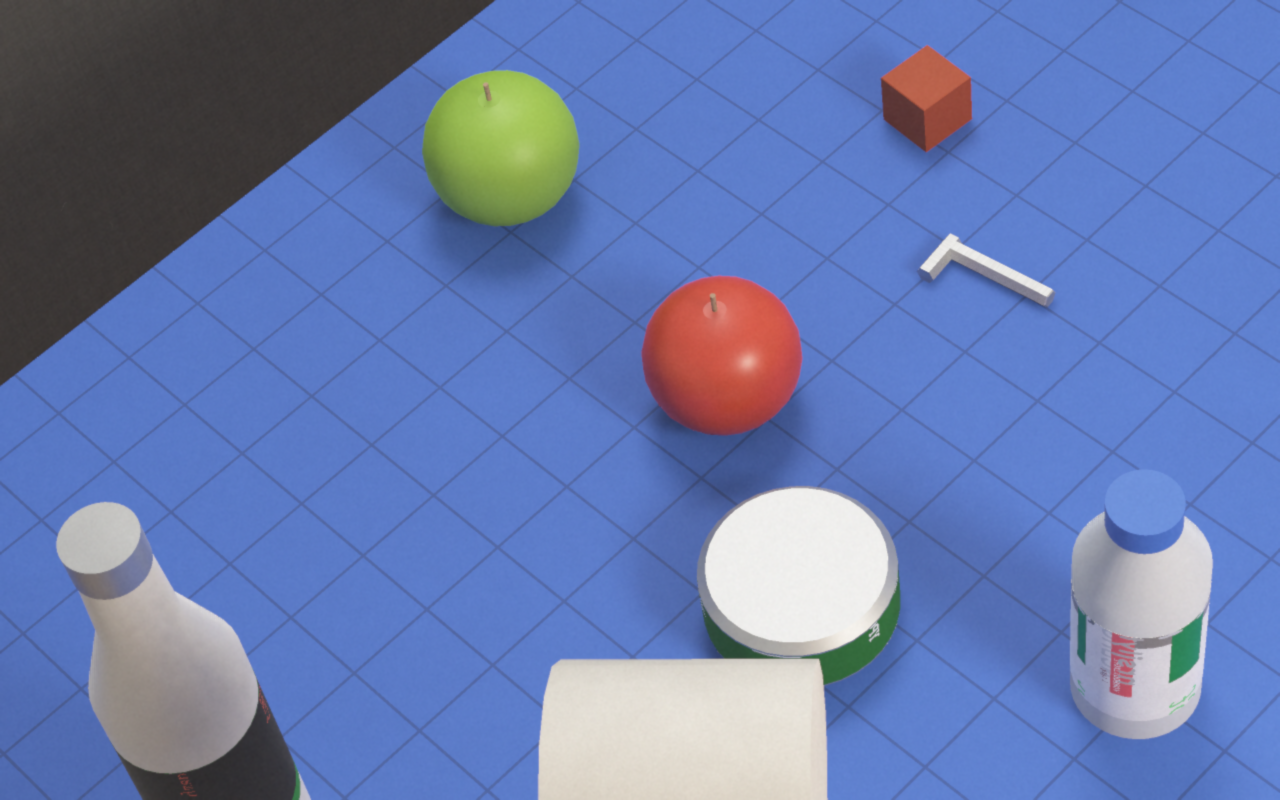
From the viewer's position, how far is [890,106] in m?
1.325

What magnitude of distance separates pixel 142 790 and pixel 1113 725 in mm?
391

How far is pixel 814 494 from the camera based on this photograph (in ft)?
3.840

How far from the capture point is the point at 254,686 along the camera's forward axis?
1.044 m

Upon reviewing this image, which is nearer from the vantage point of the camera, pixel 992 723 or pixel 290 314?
pixel 992 723

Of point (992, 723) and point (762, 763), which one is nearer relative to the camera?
point (762, 763)

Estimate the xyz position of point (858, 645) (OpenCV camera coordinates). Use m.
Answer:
(0.091, 0.102, 1.136)

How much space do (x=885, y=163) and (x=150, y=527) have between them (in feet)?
1.280

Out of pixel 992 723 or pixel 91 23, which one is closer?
pixel 992 723

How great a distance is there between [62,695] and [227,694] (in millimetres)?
204

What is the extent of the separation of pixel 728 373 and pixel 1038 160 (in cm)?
22.2

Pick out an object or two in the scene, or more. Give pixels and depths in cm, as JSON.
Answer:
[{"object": "can", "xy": [800, 581], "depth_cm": 114.5}, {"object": "hex key", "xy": [984, 268], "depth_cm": 126.8}]

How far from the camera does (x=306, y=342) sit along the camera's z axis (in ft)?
4.261

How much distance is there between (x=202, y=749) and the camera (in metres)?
1.025

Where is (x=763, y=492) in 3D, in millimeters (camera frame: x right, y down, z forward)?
(53, 40, 1179)

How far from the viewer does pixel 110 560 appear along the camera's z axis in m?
0.951

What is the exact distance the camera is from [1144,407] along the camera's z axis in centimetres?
122.0

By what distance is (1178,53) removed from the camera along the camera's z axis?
134.3 centimetres
